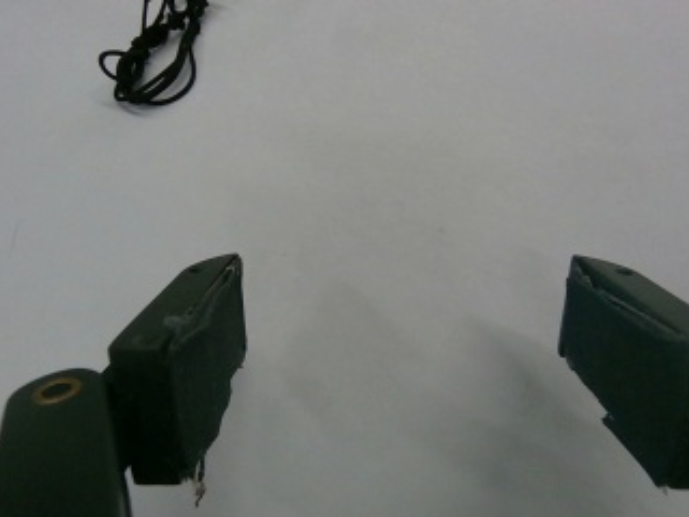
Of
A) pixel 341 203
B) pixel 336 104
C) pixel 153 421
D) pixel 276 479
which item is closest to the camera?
pixel 153 421

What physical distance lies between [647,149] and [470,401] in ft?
0.340

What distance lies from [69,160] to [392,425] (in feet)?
0.440

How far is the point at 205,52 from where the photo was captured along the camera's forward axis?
0.182 m

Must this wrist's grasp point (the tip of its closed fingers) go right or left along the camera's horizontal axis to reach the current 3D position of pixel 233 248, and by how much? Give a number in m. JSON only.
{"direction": "left", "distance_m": 0.046}

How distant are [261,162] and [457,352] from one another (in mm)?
86

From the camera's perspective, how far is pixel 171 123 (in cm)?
16.4

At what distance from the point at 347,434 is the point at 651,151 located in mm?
130

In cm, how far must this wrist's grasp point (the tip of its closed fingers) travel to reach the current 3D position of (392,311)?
1.6

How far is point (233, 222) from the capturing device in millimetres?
142

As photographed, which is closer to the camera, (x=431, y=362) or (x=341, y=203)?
(x=431, y=362)

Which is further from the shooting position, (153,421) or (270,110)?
(270,110)

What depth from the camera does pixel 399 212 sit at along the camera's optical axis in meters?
0.141

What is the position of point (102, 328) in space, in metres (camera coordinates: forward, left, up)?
(0.129, 0.065, -0.019)

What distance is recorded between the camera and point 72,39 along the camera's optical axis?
7.50 inches

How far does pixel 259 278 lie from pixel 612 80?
142 mm

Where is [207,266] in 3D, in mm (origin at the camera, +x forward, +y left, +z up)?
(91, 26, -1)

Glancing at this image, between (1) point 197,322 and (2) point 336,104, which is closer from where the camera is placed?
(1) point 197,322

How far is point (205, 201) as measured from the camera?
14.7 centimetres

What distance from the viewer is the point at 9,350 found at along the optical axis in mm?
127

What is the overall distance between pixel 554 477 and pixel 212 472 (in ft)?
0.259

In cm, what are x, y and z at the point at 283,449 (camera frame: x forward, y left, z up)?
(11.1, 1.4, -4.5)

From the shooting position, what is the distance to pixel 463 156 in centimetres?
15.0

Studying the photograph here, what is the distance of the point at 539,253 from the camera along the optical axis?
13.2 cm

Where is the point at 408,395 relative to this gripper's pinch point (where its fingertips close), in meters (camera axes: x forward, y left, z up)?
(0.004, -0.002, -0.027)

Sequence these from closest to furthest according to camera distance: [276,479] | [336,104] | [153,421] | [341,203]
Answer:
[153,421], [276,479], [341,203], [336,104]

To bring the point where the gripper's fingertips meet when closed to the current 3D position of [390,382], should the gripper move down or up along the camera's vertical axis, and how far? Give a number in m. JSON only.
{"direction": "down", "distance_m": 0.025}
